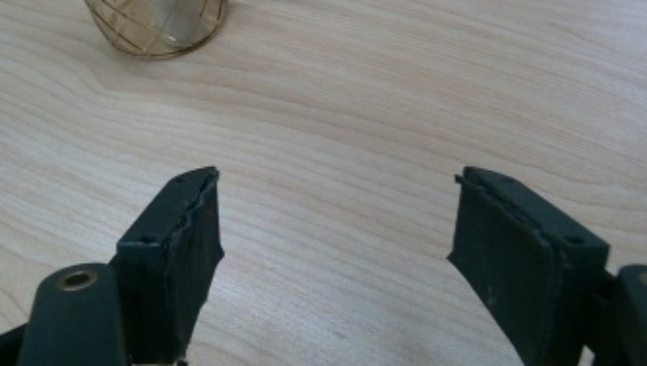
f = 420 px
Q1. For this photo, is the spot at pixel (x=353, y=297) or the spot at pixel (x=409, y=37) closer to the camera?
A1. The spot at pixel (x=353, y=297) is closest.

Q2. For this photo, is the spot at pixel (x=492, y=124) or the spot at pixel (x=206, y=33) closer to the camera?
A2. The spot at pixel (x=492, y=124) is closest.

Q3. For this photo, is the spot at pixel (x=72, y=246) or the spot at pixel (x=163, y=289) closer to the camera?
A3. The spot at pixel (x=163, y=289) is closest.

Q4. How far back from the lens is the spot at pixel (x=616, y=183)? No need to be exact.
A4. It's about 171 millimetres away.

